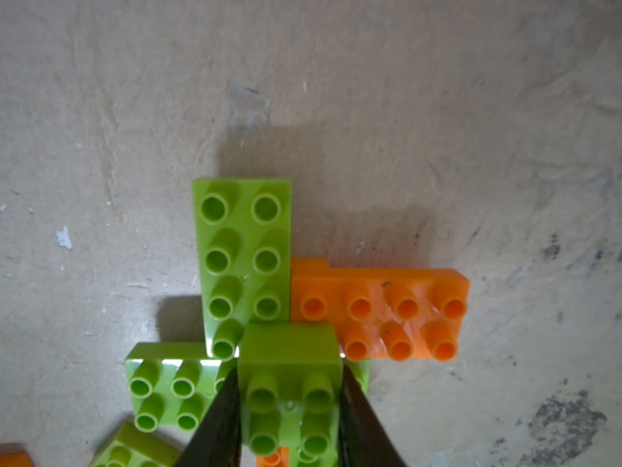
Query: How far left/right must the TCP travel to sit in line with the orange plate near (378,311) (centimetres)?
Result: Right by 3.3 centimetres
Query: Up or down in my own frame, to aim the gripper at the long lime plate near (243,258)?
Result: Up
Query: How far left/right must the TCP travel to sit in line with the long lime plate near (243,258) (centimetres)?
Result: Left by 1.5 centimetres
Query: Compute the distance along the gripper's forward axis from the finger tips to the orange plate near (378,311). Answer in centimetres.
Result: About 1.1 centimetres
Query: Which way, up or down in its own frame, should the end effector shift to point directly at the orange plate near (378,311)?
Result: Up
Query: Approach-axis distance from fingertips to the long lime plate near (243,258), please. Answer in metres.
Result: About 0.012 metres
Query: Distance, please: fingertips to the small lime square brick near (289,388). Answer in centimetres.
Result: About 1.7 centimetres
